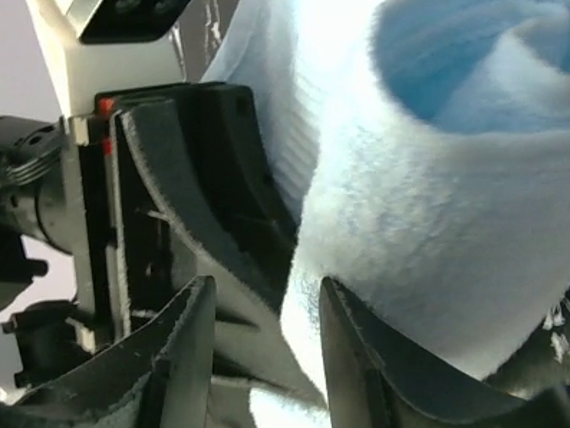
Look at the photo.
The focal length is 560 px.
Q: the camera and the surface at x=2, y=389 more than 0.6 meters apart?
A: No.
